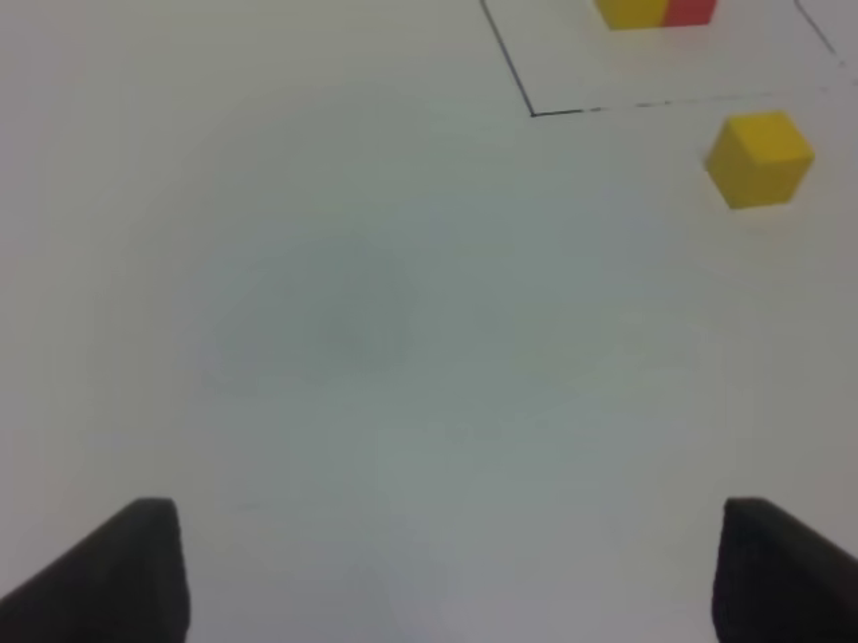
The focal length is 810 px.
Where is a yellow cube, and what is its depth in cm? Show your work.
Pixel: (759, 160)
Opposite edges: (754, 114), (765, 206)
Size in the image = √((765 - 754)² + (206 - 114)²) = 93 px
Real size ≈ 5.5 cm
Depth = focal length · real size / size in the image = 810 · 5.5 / 93 = 47.9 cm
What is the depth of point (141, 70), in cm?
55.5
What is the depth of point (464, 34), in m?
0.587
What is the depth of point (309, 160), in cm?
51.2
